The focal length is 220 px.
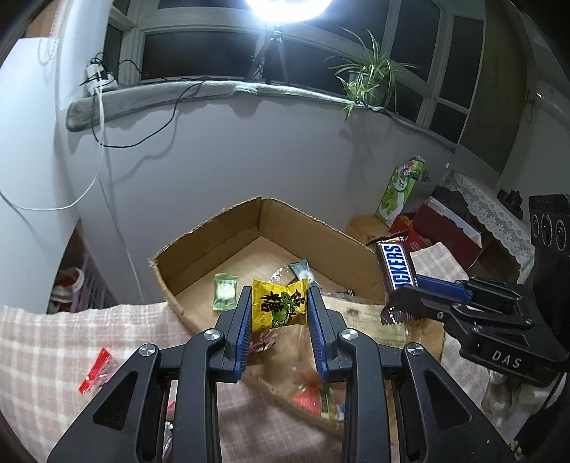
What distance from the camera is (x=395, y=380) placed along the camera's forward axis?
63mm

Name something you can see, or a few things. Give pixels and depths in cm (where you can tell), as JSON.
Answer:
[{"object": "checked cloth", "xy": [47, 338]}, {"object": "red wrapper", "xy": [97, 370]}, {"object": "green sachet", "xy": [225, 288], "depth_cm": 22.1}, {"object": "cardboard box", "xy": [221, 228], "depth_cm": 23.8}, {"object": "yellow candy packet", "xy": [280, 306], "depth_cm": 10.9}]

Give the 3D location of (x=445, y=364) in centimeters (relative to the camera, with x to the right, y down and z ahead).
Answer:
(20.8, 16.1, 18.2)

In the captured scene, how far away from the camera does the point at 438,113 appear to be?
4.689 ft

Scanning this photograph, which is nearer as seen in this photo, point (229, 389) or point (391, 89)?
point (229, 389)

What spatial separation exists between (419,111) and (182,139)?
83.19 inches

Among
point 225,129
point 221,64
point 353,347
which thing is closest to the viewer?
point 353,347

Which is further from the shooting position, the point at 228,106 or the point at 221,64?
the point at 221,64

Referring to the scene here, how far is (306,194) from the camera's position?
0.695m

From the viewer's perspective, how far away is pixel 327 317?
0.300ft

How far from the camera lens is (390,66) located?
450 millimetres

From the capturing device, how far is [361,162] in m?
0.691

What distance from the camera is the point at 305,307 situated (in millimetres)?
112

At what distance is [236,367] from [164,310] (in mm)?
172

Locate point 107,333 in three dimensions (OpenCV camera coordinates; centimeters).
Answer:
(-17.6, 9.8, 15.3)

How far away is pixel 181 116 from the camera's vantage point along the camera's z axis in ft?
1.348

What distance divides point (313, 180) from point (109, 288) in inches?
32.89

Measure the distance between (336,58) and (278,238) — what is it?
64.3 cm
